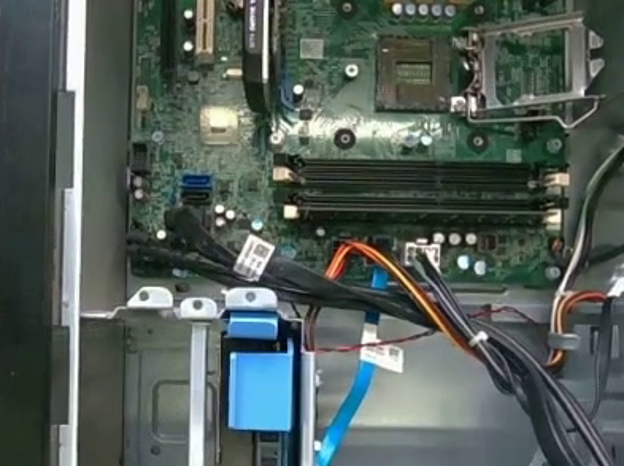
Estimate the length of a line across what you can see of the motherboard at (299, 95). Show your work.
Physical span ≈ 21.4 cm
Endpoints: (136, 90), (517, 102)
Span in the image = √((517 − 136)² + (102 − 90)²) = 381 px
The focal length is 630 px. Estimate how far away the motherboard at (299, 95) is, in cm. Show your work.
Distance = focal length × physical span ÷ span in the image = 630 × 21.4 ÷ 381 = 35.4 cm
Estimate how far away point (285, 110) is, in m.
0.35
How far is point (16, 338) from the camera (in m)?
0.20
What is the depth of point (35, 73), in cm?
19.7
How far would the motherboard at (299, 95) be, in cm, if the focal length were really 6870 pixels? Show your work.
Distance = focal length × physical span ÷ span in the image = 6870 × 21.4 ÷ 381 = 385.9 cm
